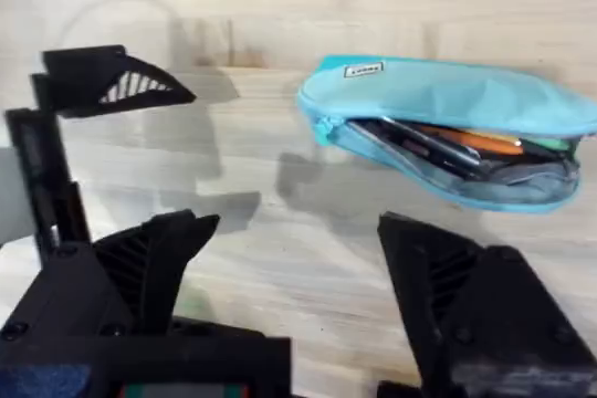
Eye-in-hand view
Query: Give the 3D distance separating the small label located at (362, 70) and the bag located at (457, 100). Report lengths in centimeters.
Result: 8.1 cm.
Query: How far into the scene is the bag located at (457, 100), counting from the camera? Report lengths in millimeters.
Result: 294 mm.
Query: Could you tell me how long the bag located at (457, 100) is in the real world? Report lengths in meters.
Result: 0.221 m.
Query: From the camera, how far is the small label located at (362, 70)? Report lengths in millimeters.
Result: 335 mm.
